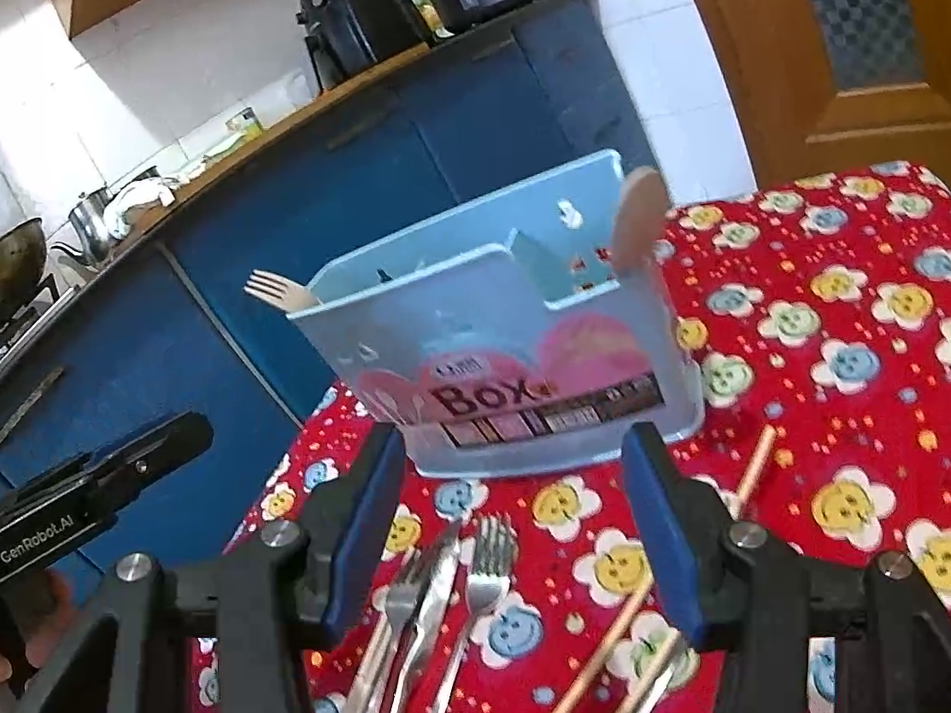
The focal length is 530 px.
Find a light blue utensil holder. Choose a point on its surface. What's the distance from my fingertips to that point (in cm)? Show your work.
Where the fingertips would meet: at (514, 446), depth ~ 12.9 cm
Light blue utensil holder: at (488, 327), depth ~ 23.7 cm
Forward = object depth - fingertip depth = 23.7 - 12.9 = 10.8 cm
Right of the fingertips ~ -1.1 cm
Down from the fingertips ~ -2.5 cm
Total distance = sqrt(forward**2 + right**2 + down**2) = sqrt(10.8**2 + (-1.1)**2 + (-2.5)**2) = 11.1 cm
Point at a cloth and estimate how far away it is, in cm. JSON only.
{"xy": [848, 312], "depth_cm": 26.9}
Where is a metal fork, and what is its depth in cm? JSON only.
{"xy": [497, 546], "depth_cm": 26.1}
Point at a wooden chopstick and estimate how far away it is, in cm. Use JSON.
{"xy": [620, 624], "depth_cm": 19.0}
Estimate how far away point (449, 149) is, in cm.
93.9
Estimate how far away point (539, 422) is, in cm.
27.2
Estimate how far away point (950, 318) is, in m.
0.218
